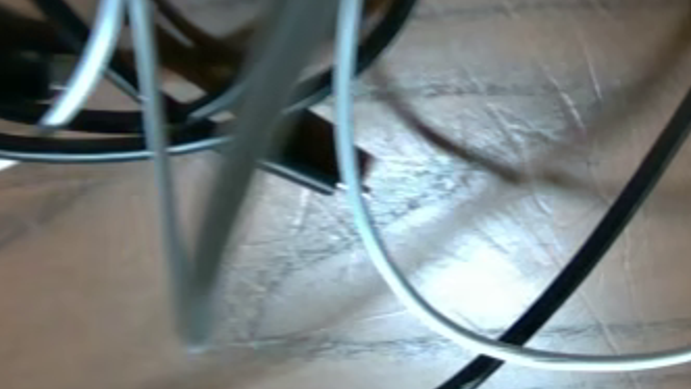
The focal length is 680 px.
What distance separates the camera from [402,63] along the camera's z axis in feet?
0.432

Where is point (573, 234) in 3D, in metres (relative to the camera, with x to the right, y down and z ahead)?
(0.051, 0.009, 0.145)

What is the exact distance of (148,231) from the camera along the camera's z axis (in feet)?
0.516

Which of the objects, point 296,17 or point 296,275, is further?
point 296,275

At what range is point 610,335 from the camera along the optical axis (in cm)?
15.7

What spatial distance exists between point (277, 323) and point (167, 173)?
48 millimetres

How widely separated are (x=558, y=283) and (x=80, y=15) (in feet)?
0.364

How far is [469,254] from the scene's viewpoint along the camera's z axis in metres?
0.150

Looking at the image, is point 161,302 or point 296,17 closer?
point 296,17

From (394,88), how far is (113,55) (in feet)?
0.174

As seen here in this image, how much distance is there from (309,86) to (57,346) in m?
0.096

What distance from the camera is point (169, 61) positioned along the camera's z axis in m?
0.137

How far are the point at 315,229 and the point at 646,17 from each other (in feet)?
0.265

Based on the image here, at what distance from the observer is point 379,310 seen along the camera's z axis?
16.1 centimetres

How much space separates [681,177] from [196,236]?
106 mm

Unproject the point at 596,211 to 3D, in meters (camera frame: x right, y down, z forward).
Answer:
(0.055, 0.003, 0.141)

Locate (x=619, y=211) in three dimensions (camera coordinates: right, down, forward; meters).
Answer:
(0.058, 0.003, 0.137)

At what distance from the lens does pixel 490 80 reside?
0.430 ft

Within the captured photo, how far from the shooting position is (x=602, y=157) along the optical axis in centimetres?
13.5

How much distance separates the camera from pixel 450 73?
13.1 cm

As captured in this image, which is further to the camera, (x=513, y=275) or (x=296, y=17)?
(x=513, y=275)
